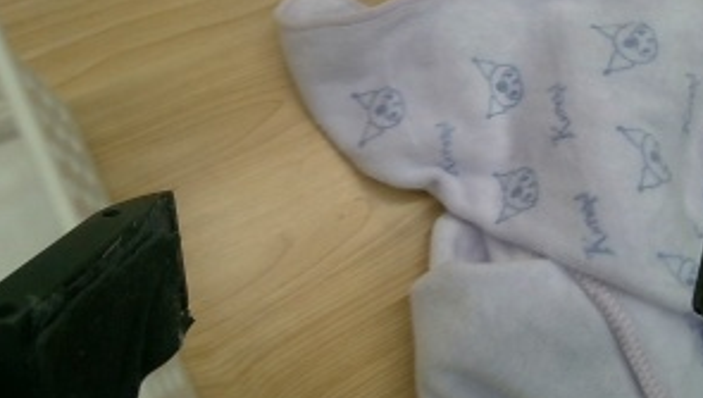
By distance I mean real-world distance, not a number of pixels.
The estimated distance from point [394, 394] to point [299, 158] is 116 millimetres.
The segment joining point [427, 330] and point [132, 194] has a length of 143 millimetres.
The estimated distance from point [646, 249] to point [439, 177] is 89 millimetres.
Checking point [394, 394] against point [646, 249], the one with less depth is point [646, 249].
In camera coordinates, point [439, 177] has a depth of 232 millimetres.
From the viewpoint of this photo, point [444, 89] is 231 millimetres away.
